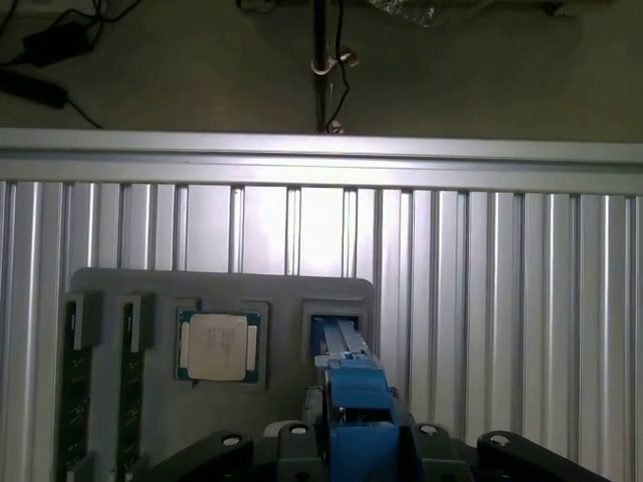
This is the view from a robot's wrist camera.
- Estimate the distance from the camera to the blue rail at (352, 393). In cm, please. Digits only.
= 11.1
- which is nearer, the point at (433, 345) or the point at (469, 123)
= point at (433, 345)
- Does the point at (221, 454) appear deeper in the image than the point at (144, 225)?
= No.
- Which is farther away in this picture, the point at (551, 70) or the point at (395, 320)?
= point at (551, 70)
- What is the depth value of the point at (380, 227)? In cm, please. Digits only.
= 27.9
